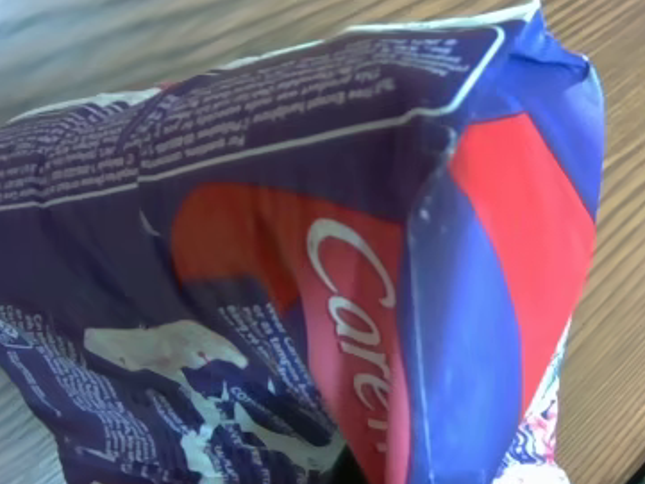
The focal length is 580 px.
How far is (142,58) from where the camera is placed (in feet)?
0.585

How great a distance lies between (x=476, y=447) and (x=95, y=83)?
0.153m

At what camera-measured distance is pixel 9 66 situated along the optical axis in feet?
0.542

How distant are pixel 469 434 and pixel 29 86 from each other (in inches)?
6.09

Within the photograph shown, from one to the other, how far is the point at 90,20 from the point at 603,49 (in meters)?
0.220

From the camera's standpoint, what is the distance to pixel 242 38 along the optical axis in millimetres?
189

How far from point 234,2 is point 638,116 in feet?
0.703

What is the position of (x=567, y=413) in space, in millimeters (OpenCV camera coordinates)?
(133, 94, 299)

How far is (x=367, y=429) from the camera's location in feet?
0.222

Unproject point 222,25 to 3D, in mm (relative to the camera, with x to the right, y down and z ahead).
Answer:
(-30, -67, 186)

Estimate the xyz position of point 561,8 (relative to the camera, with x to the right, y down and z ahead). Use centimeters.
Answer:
(10.7, -10.5, 24.6)

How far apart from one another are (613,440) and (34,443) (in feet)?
0.981

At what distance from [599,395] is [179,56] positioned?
10.88 inches

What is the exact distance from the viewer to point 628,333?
31.2cm

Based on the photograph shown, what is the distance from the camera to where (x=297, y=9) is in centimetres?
19.5

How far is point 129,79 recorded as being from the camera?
17.8cm

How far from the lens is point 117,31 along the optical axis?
174mm

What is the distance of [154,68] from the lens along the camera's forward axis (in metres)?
0.180
